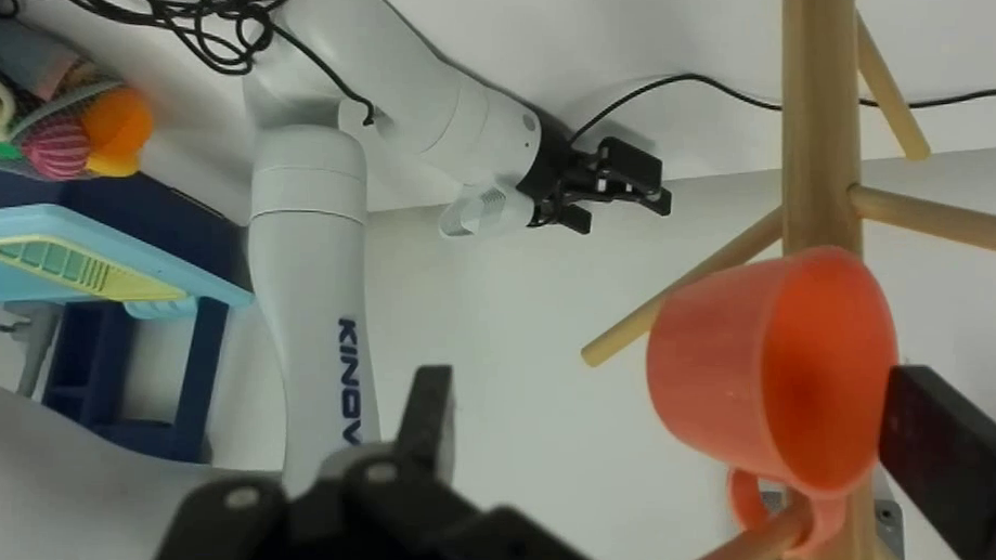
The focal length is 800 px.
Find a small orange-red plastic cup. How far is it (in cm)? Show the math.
Pixel: (774, 339)
Edges: (711, 275), (864, 475)
Apparent size = √((864 - 711)² + (475 - 275)²) = 252 px
Actual size ≈ 6.3 cm
Depth = focal length × actual size / apparent size = 800 × 6.3 / 252 = 20.0 cm
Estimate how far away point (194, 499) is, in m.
0.108
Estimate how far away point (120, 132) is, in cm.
67.7
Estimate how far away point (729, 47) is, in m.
0.547
